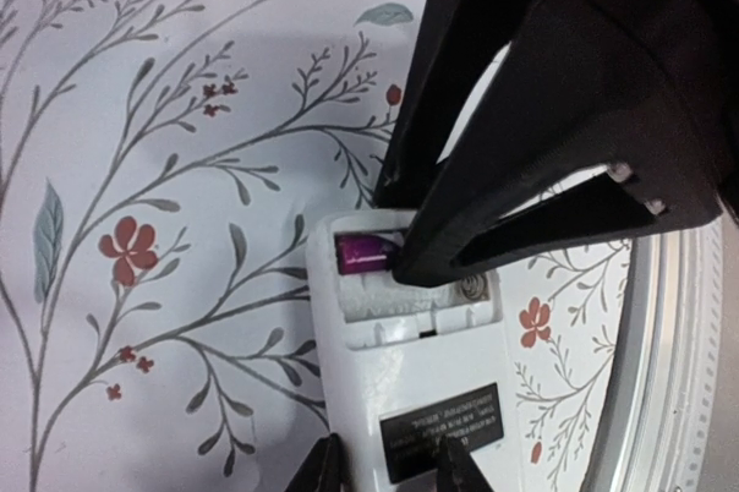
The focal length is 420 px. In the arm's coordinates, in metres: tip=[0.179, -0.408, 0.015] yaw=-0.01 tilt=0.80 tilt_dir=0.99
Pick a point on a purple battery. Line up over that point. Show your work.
Purple battery: pixel (362, 253)
Spot straight below the gripper: (389, 453)
Error right in the image ≈ -0.006 m
Error up in the image ≈ 0.049 m
Image right, in the arm's axes = (cos(yaw), sin(yaw)) = (cos(-0.01), sin(-0.01)) = (1.000, -0.010)
Image up, in the arm's axes = (-sin(yaw), cos(yaw)) = (0.010, 1.000)
Move = error right · image right + error up · image up = -0.006 · (1.000, -0.010) + 0.049 · (0.010, 1.000) = (-0.006, 0.049) m
New position = tip + move = (0.179, -0.408) + (-0.006, 0.049) = (0.173, -0.359) m
Length of the move = √((-0.006)² + 0.049²) = 0.049 m
Already lined up (within 0.02 m)? 0.049 ≥ 0.02, so no
